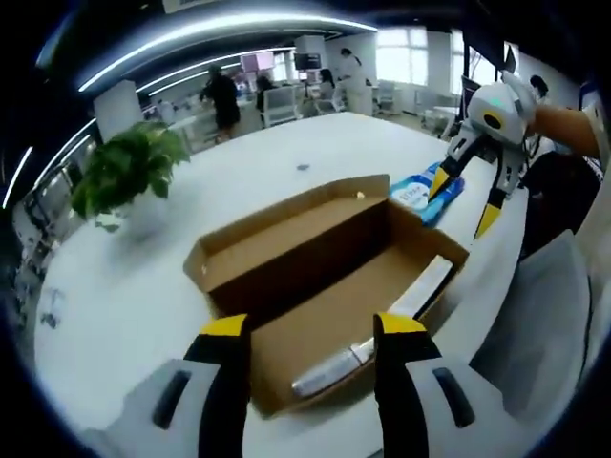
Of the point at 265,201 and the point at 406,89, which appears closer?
the point at 265,201

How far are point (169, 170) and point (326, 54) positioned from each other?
19.777ft

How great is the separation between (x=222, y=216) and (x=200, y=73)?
5693 millimetres

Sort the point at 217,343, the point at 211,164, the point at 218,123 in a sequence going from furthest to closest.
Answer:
the point at 218,123, the point at 211,164, the point at 217,343

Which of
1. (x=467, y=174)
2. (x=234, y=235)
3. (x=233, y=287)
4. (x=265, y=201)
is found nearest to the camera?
(x=233, y=287)

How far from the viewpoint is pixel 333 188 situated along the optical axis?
0.425 m

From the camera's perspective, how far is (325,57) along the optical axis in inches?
164.85

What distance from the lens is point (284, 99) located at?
233.5cm

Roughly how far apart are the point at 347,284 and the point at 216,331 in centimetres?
23.3

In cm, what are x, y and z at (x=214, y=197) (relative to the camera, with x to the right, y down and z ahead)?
(-27.8, -8.6, 51.6)

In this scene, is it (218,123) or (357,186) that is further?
(218,123)

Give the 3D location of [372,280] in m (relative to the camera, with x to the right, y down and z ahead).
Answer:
(0.090, 0.080, 0.289)

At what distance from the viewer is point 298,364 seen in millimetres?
207

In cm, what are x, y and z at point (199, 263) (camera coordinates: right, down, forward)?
(-16.1, 5.1, 24.9)

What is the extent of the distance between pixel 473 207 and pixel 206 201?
27.93 inches

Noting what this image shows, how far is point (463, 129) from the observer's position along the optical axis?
0.187 meters

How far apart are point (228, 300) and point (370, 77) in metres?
5.621

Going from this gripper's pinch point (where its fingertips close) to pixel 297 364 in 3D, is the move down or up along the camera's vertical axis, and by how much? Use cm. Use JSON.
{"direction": "down", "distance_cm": 11.9}

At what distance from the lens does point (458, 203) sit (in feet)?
1.332

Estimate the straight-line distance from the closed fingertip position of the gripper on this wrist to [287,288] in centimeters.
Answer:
14.6

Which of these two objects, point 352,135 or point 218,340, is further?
point 352,135

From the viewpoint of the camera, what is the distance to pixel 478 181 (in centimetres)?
47.7

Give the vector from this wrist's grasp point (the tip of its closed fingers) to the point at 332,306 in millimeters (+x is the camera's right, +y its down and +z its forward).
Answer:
(30, 60, 141)

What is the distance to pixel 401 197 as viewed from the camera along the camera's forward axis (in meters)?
0.377

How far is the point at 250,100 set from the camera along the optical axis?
2585mm

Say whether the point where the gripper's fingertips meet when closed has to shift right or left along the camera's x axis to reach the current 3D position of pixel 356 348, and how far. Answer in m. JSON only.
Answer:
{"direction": "right", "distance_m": 0.052}

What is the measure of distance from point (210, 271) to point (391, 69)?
5.635m
